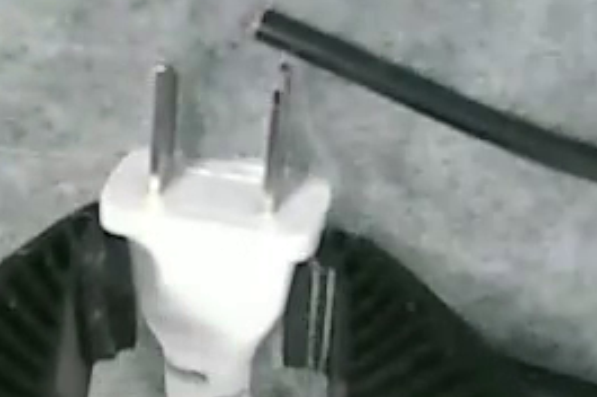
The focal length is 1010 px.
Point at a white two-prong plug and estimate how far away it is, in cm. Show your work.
Location: (219, 231)
Edges: (100, 210), (289, 283)
Span in the image = sqrt((289 - 100)**2 + (283 - 210)**2) = 203 px
Actual span ~ 2.3 cm
Distance = focal length * actual span / span in the image = 1010 * 2.3 / 203 = 11.4 cm
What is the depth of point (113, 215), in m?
0.113
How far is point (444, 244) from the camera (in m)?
0.121
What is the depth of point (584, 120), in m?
0.112
